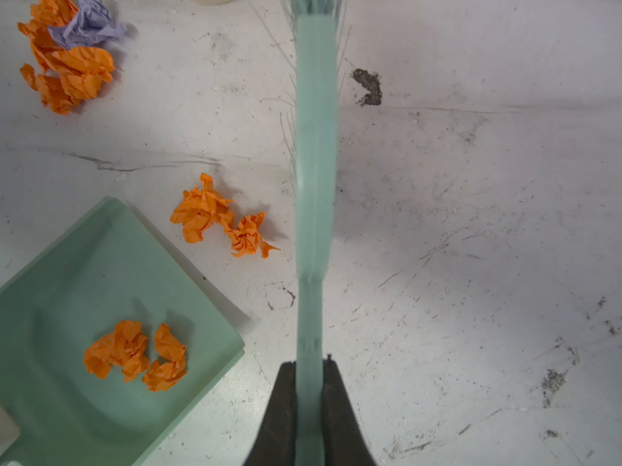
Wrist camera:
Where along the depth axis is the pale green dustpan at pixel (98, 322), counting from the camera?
About 193 millimeters.
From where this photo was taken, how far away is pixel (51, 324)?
About 190 millimeters.
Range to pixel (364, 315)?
About 202 millimeters.
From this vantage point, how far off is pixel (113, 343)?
About 185 millimeters.
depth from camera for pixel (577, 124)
About 212 millimeters.
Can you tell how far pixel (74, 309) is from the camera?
About 193 millimeters.
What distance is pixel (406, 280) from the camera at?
About 203 millimeters.
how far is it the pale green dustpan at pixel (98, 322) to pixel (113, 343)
About 22 millimeters.
